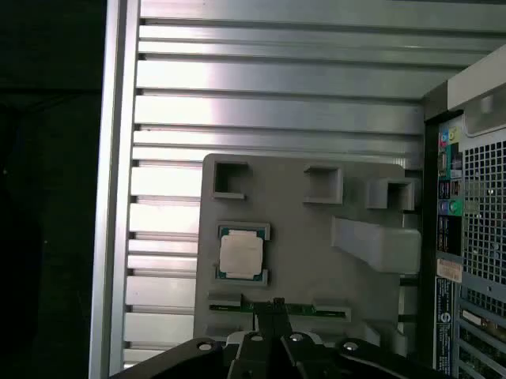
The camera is 34.4 cm above the table.
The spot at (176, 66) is 0.0 cm above the table.
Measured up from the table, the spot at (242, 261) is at 2.1 cm.
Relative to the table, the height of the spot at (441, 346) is 1.7 cm.
